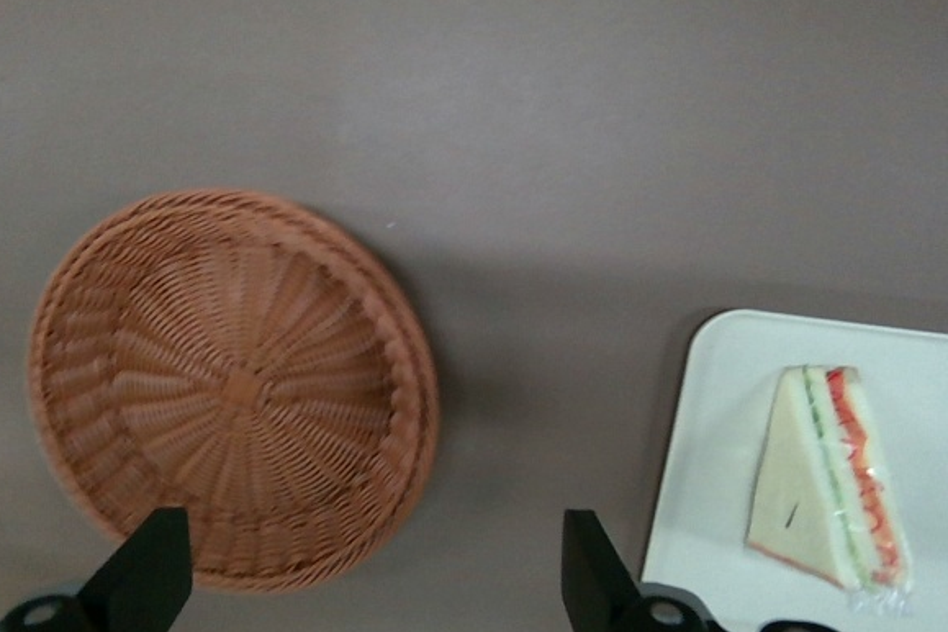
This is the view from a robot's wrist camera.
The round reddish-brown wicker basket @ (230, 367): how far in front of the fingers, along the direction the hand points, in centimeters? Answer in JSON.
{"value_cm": 31.0}
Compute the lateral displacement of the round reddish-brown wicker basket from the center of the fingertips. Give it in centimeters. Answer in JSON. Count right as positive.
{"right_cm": -13.5}
